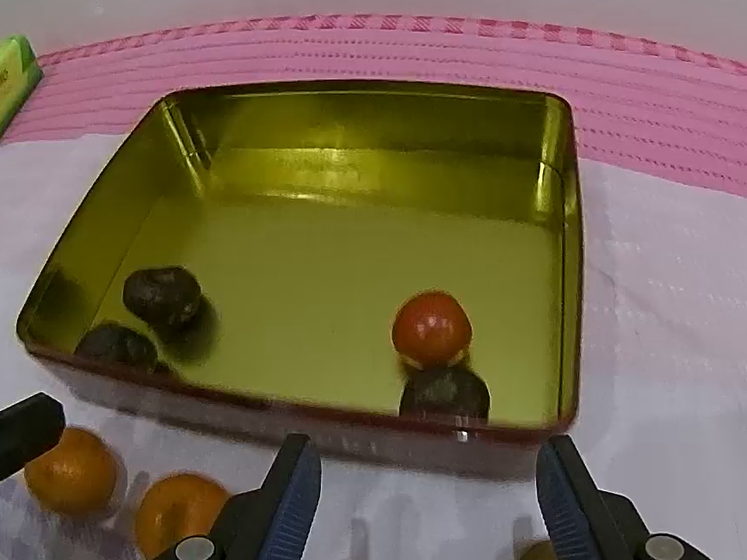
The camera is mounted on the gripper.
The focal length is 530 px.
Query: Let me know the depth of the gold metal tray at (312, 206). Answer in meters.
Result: It's 0.274 m away.
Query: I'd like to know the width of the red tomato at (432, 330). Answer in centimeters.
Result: Approximately 3.0 cm.
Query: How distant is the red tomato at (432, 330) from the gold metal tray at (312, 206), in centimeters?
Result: About 11.5 cm apart.
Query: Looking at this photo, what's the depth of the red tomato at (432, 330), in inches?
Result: That's 7.9 in.
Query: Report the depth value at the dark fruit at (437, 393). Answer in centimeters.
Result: Depth: 18.8 cm.
